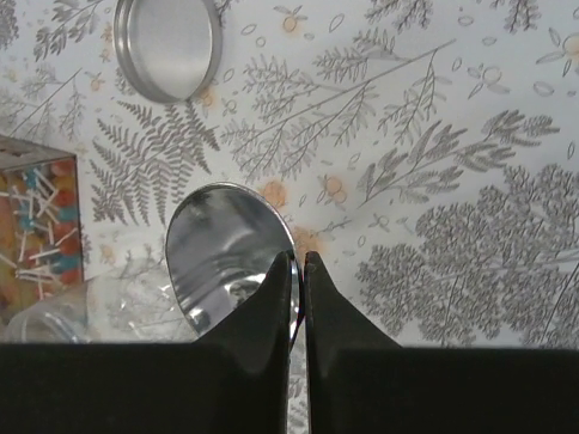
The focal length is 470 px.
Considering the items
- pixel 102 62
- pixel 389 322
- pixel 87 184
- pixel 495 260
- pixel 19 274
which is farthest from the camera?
pixel 19 274

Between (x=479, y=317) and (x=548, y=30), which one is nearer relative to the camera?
(x=548, y=30)

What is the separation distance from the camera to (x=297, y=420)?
0.279 ft

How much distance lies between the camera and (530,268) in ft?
0.78

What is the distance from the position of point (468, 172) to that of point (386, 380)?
22.8 centimetres

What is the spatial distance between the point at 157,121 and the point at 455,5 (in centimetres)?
21.4

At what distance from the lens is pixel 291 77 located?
0.28 metres

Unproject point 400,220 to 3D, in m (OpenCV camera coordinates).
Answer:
(0.063, 0.002, 0.267)

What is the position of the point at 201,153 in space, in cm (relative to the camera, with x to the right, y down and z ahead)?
(-6.1, -4.4, 32.7)

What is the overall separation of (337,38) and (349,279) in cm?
14.3

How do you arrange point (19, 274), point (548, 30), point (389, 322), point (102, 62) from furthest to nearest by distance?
point (19, 274)
point (102, 62)
point (389, 322)
point (548, 30)

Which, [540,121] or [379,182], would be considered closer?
[540,121]

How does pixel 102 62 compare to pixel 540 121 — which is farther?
pixel 102 62

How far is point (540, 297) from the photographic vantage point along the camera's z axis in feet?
0.79

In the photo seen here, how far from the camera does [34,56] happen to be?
0.39m

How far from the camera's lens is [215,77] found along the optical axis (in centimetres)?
30.3

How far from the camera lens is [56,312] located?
30.6cm

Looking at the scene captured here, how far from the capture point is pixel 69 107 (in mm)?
383

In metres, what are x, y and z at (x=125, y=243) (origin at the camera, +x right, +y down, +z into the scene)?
(-0.136, 0.022, 0.393)

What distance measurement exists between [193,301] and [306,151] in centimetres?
13.0

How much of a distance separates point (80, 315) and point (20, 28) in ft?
0.81

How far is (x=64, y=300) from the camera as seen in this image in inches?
12.69

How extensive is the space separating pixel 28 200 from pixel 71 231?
4.3 cm
